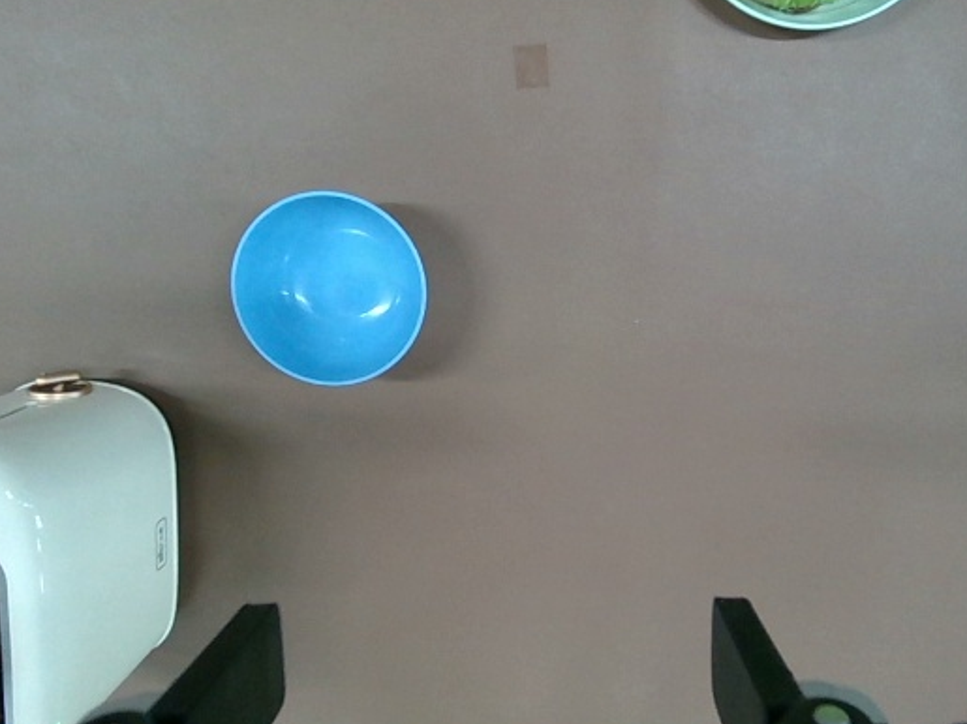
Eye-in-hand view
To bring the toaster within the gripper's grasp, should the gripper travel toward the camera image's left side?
yes
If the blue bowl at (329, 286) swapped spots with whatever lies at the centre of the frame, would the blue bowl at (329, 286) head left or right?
right
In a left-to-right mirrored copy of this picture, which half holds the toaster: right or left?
right
